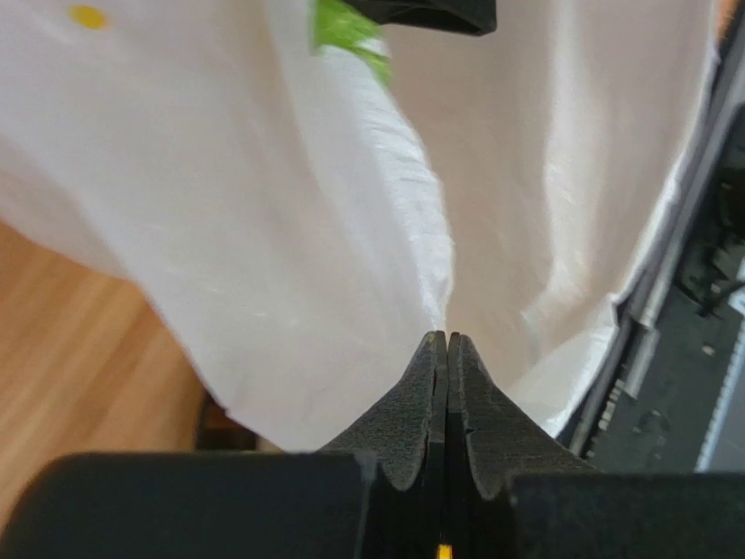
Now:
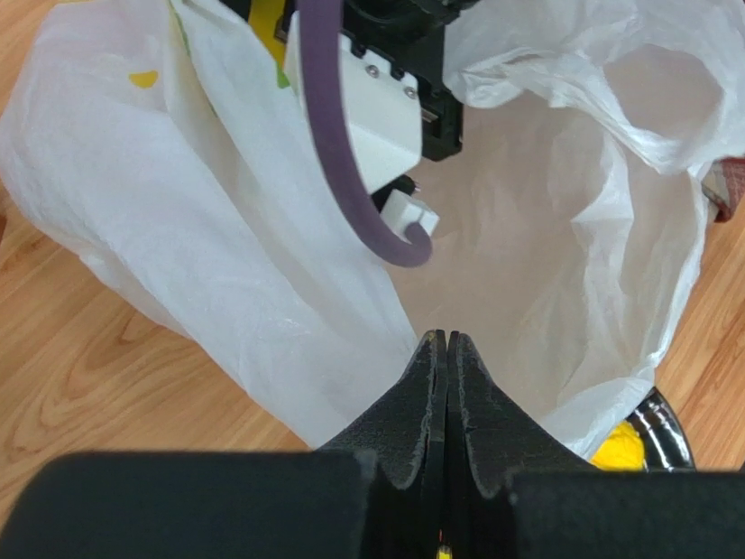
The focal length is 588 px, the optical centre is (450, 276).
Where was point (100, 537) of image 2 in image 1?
on the gripper
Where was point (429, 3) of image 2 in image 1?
moved
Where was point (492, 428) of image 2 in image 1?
on the gripper
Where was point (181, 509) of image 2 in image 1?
on the gripper
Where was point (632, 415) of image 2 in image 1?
hidden
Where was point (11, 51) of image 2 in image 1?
out of view
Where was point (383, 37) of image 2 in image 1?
moved
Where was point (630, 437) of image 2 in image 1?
hidden
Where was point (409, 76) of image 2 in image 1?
out of view
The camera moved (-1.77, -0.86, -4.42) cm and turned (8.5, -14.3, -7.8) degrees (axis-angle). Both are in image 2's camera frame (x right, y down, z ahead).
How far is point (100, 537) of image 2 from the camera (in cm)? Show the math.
Match in image 1: it moves with the camera, so can't triangulate
Depth by eye ≈ 3.1 cm
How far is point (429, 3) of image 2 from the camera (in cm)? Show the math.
Match in image 1: it moved, so can't triangulate
Depth by eye ≈ 22.4 cm
